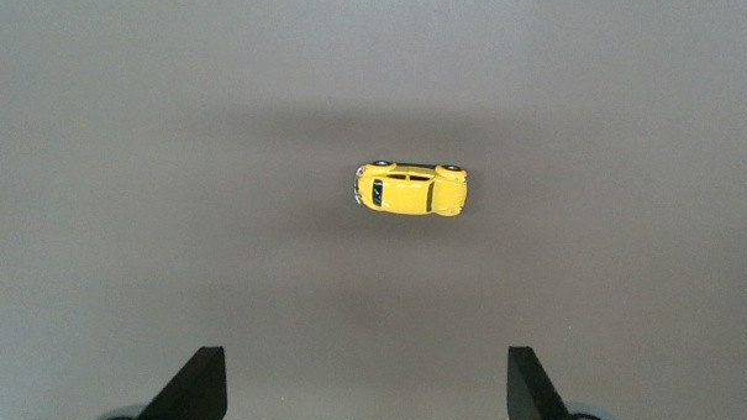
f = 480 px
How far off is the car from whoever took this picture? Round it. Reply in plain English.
About 45 centimeters.
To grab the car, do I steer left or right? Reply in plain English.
Easy: right.
